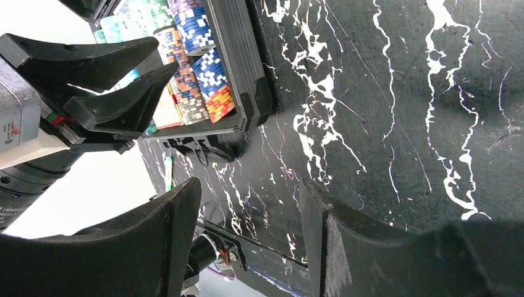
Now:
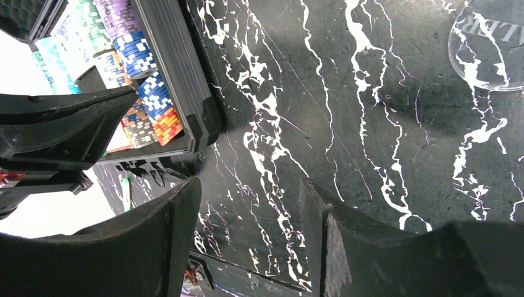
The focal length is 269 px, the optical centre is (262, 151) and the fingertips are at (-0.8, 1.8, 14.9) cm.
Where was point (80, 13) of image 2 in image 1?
out of view
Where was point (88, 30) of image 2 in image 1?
[151, 6]
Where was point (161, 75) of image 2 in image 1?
[218, 52]
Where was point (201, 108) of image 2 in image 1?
[254, 87]
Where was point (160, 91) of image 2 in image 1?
[216, 67]
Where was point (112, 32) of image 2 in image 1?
[174, 7]
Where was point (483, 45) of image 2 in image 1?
out of view
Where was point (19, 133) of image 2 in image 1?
[93, 105]
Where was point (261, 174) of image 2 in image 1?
[309, 159]
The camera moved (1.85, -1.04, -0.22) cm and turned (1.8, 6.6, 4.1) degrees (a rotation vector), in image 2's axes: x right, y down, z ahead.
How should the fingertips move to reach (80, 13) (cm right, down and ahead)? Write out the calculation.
Match in image 1: out of view, so can't triangulate
Estimated depth ≈ 26.7 cm
Right of the camera ≈ -18.3 cm
Down from the camera ≈ -13.8 cm
Offset = (right, down, depth) - fingertips = (-18.3, -13.8, 26.7) - (-0.8, 1.8, 14.9) = (-17.5, -15.6, 11.8) cm
Between the fingers? no
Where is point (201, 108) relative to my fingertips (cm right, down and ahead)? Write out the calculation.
Match in image 1: (254, 87)
Lens distortion: small
Corrected for the turn = (254, 87) rotated by (-1.8, -6.6, -4.1) degrees = (219, 97)
Disparity in x = 219 - 201 = 18 px
Pixels from centre = 219 - 262 = -43 px
Depth = (focal length * move right - pixels from centre * move ahead) / disparity = (269 * 1.85 - (-43) * (-0.22)) / 18 = (497.65 - 9.46) / 18 = 488.19 / 18 = 27.1 cm
Right of the camera = (x - centre x) * depth / focal length = (201 - 262) * 27.1 / 269 = -6.1 cm
Down from the camera = (y - centre y) * depth / focal length = (108 - 151) * 27.1 / 269 = -4.3 cm
Offset = (right, down, depth) - fingertips = (-6.1, -4.3, 27.1) - (-0.8, 1.8, 14.9) = (-5.3, -6.1, 12.2) cm
Between the fingers? no
